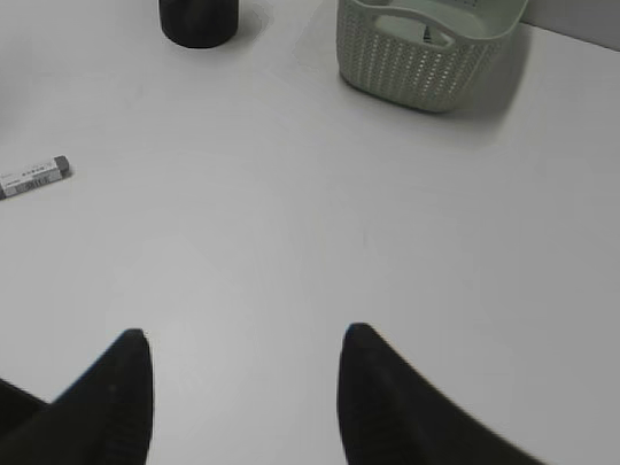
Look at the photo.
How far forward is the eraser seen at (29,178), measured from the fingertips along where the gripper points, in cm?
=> 32.8 centimetres more.
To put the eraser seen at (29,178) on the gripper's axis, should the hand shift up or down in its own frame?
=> You'd move down.
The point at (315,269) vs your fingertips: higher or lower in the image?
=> The point at (315,269) is higher in the image.
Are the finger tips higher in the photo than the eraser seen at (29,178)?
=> No.
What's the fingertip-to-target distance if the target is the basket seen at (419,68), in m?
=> Around 0.419 metres, I'd say.
